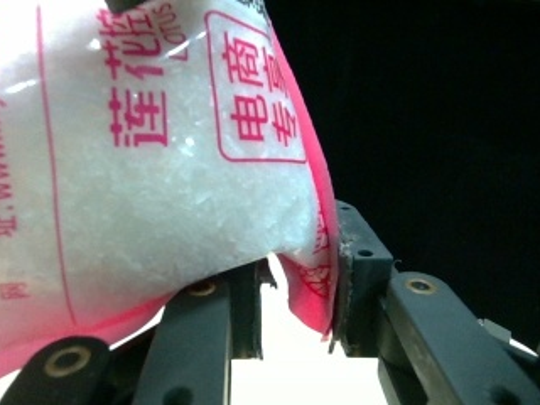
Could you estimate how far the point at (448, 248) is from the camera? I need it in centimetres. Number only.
28.0
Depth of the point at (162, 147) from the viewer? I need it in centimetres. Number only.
6.3
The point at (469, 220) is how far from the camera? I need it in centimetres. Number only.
27.0
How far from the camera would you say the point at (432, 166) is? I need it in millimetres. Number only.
270
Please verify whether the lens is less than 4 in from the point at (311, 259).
Yes.
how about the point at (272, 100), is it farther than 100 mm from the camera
No.
